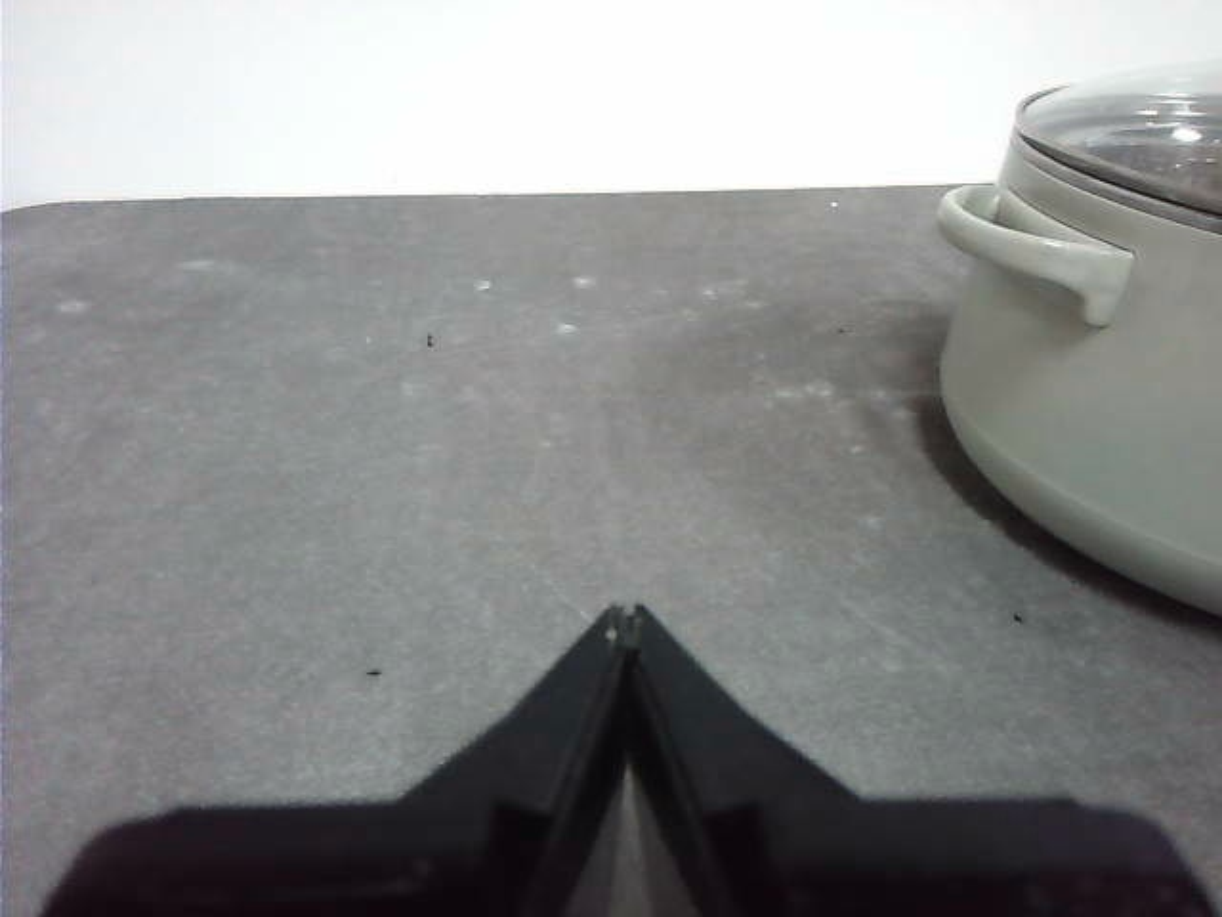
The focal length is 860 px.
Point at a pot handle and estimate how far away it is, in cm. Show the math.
Position in the image: (1079, 262)
Edges: (940, 206), (1119, 293)
Apparent size = √((1119 - 940)² + (293 - 206)²) = 199 px
True size ≈ 6.2 cm
Depth = focal length × true size / apparent size = 860 × 6.2 / 199 = 26.8 cm
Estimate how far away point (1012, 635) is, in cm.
29.4
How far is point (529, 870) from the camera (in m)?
0.067
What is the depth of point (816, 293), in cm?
54.1
